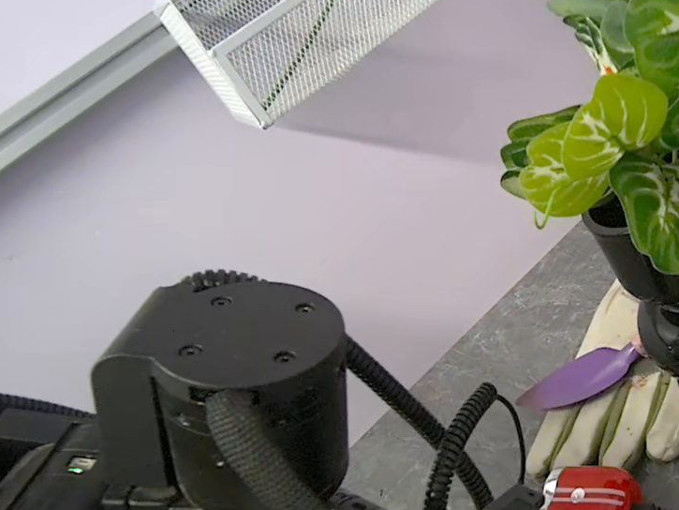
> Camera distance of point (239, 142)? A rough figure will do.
around 687 millimeters
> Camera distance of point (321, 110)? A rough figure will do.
around 698 millimeters
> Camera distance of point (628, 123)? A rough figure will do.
around 187 millimeters
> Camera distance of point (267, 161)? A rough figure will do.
around 692 millimeters
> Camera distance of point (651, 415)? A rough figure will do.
around 407 millimeters
